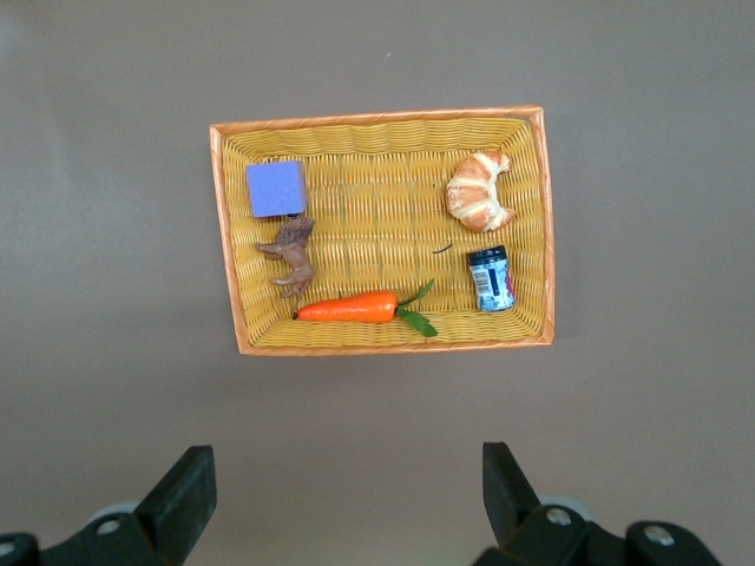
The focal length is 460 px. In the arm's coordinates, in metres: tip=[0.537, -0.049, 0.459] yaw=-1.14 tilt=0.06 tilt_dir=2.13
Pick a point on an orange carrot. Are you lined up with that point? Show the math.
Orange carrot: pixel (375, 305)
Where the gripper would land: (388, 288)
Offset right in the picture ≈ -0.016 m
Offset up in the picture ≈ -0.018 m
Picture right, in the arm's axes = (cos(yaw), sin(yaw)) = (cos(-1.14), sin(-1.14)) = (0.418, -0.909)
Picture up, in the arm's axes = (-sin(yaw), cos(yaw)) = (0.909, 0.418)
Move = offset right × picture right + offset up × picture up = -0.016 × (0.418, -0.909) + (-0.018) × (0.909, 0.418) = (-0.023, 0.007) m
New position = tip + move = (0.537, -0.049) + (-0.023, 0.007) = (0.514, -0.042) m
Distance to move = √((-0.023)² + 0.007²) = 0.024 m
Lined up (within 0.02 m)? 0.024 ≥ 0.02, so no
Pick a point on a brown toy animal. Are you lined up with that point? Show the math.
Brown toy animal: pixel (289, 248)
Where the gripper would land: (388, 288)
Offset right in the picture ≈ -0.123 m
Offset up in the picture ≈ 0.055 m
Picture right, in the arm's axes = (cos(yaw), sin(yaw)) = (cos(-1.14), sin(-1.14)) = (0.418, -0.909)
Picture up, in the arm's axes = (-sin(yaw), cos(yaw)) = (0.909, 0.418)
Move = offset right × picture right + offset up × picture up = -0.123 × (0.418, -0.909) + 0.055 × (0.909, 0.418) = (-0.001, 0.135) m
New position = tip + move = (0.537, -0.049) + (-0.001, 0.135) = (0.536, 0.086) m
Distance to move = √((-0.001)² + 0.135²) = 0.135 m
Lined up (within 0.02 m)? 0.135 ≥ 0.02, so no
